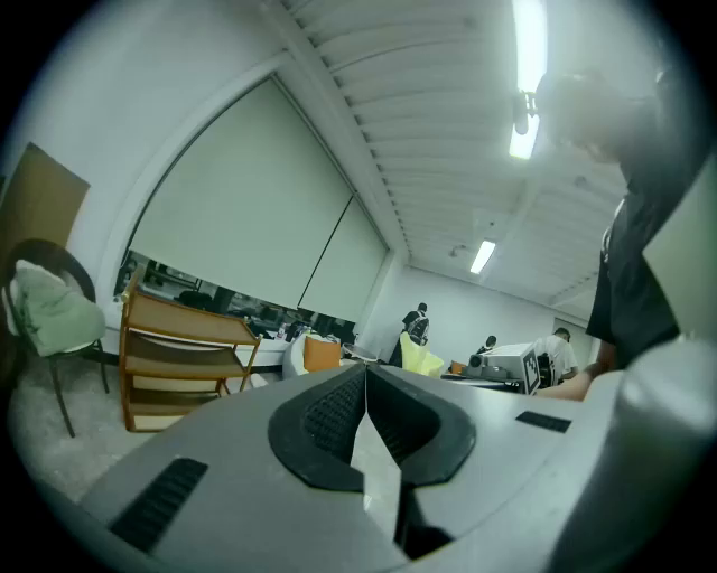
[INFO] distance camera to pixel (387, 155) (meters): 1.85
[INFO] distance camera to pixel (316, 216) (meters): 1.85
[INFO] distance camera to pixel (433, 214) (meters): 2.49
